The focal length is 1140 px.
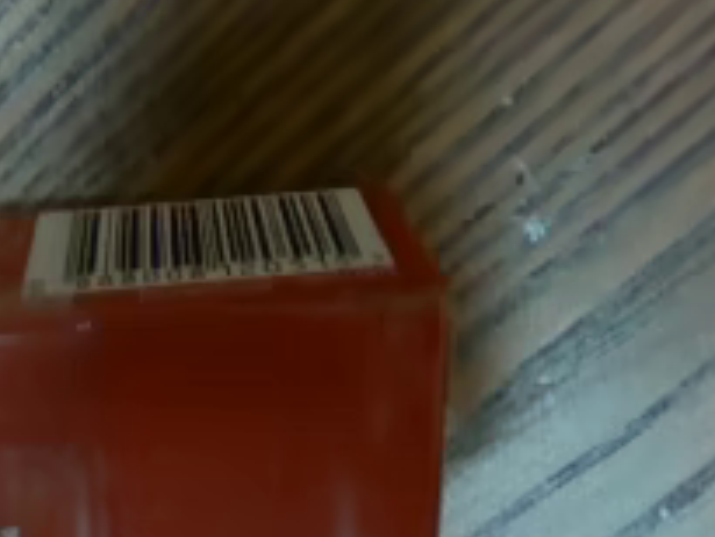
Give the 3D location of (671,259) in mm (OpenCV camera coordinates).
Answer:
(32, 0, 127)

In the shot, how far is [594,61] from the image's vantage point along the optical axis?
11.9 cm

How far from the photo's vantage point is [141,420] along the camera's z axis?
89 mm

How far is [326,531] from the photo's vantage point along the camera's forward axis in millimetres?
94

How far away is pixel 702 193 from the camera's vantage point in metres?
0.125

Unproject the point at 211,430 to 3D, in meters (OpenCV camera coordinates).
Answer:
(-0.012, 0.013, 0.090)

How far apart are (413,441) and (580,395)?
0.042 metres

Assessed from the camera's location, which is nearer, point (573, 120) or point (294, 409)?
point (294, 409)

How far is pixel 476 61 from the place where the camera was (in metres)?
0.116

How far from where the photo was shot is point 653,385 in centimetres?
13.1

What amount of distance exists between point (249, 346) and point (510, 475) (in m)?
0.053

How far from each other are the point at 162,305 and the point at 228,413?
10 millimetres

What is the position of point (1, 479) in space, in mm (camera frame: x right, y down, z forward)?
(-29, 17, 88)

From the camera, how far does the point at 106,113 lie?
0.112 meters

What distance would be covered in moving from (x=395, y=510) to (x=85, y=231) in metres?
0.039

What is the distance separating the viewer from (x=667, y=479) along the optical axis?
0.444 ft

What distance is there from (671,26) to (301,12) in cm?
3.6

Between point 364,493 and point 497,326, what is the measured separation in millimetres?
37

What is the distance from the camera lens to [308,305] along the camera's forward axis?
89mm
